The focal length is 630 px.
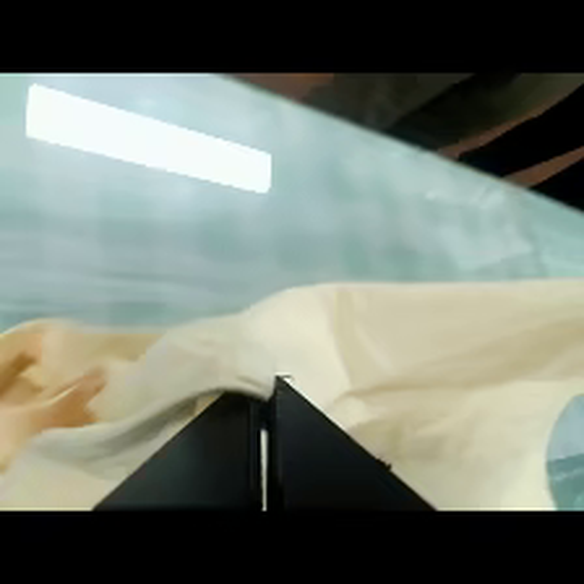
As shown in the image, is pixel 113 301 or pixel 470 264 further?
pixel 470 264

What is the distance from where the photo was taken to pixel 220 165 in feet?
1.639

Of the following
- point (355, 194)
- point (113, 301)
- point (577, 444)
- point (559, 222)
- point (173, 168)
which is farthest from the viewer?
point (559, 222)

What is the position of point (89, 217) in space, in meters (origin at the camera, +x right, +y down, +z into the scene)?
(-0.118, -0.055, 0.405)

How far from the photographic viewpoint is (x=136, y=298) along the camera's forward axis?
1.335 ft

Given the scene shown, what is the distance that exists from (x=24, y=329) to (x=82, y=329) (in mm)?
35

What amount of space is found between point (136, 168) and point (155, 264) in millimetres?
75

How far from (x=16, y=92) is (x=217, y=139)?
0.160 metres

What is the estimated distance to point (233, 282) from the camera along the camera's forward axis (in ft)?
1.534

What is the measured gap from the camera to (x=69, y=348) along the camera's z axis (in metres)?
0.364

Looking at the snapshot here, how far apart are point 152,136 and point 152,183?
0.039 m

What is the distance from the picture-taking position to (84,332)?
0.375 meters

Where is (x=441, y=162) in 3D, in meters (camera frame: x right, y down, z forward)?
(0.204, -0.167, 0.752)

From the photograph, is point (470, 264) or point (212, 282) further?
point (470, 264)

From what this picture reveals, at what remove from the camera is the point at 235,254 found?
48.0cm

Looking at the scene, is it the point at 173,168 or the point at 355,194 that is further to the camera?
the point at 355,194

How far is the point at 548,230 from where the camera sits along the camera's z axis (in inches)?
35.59

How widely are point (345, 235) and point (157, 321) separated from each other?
0.233 meters

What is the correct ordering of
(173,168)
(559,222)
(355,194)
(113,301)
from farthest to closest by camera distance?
(559,222) → (355,194) → (173,168) → (113,301)

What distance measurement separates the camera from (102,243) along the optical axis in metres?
0.405

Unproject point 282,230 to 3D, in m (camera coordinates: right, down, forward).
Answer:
(0.009, -0.060, 0.525)

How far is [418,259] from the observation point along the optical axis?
646mm

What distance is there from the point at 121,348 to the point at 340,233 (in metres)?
0.261
